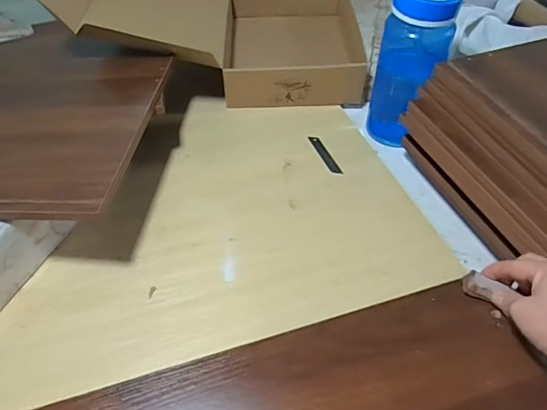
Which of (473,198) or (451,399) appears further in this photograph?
(473,198)

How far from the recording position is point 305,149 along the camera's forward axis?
76.8 centimetres

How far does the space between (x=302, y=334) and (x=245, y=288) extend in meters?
0.159

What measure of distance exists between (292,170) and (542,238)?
1.180 feet

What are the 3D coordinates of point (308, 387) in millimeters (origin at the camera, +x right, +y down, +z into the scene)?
(31, 167, 415)

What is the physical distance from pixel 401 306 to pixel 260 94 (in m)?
0.501

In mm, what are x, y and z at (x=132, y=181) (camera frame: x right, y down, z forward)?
(-229, -39, 713)

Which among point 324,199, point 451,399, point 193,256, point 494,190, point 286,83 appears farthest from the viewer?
point 286,83

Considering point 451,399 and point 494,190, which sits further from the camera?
point 494,190

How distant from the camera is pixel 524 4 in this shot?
3.177 feet

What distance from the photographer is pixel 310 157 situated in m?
0.754

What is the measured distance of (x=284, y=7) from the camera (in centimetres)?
105.5

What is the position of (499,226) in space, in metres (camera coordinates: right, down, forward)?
(0.271, 0.025, 0.556)

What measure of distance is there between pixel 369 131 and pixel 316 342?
1.556 feet

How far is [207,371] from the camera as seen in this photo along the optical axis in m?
0.428

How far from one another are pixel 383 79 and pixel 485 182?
25.4cm

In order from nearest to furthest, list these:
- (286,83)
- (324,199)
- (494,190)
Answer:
1. (494,190)
2. (324,199)
3. (286,83)

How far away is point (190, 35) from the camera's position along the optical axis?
0.837 metres

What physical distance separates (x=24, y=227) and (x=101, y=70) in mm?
312

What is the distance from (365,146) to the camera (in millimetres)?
775

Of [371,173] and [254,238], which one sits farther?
[371,173]

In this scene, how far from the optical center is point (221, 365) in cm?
43.3

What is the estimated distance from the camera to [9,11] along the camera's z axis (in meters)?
1.078
